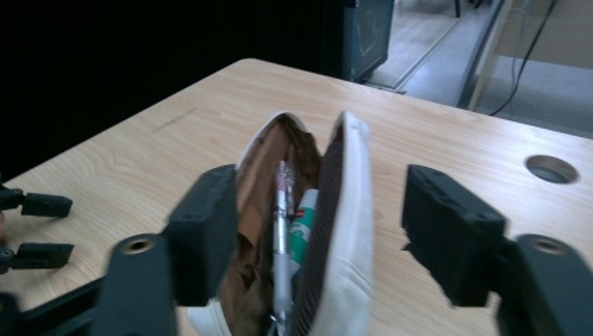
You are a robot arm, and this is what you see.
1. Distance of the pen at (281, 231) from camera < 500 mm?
yes
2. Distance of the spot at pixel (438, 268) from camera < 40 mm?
no
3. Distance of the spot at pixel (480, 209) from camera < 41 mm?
no
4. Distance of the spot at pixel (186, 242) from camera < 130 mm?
yes
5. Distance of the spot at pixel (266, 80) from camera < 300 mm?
no
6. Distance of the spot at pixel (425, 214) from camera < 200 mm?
yes
